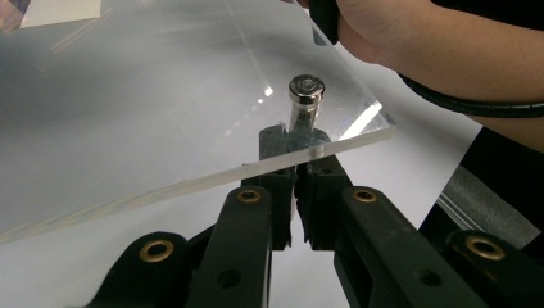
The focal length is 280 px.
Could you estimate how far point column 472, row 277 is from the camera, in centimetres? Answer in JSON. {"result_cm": 5.6}
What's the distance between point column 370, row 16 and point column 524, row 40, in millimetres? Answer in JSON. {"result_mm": 115}
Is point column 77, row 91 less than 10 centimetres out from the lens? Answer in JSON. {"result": false}
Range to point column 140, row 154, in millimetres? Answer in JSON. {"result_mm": 170}
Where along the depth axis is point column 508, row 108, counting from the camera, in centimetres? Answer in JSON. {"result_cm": 22.0}
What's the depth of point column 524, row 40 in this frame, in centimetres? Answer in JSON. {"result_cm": 20.7}
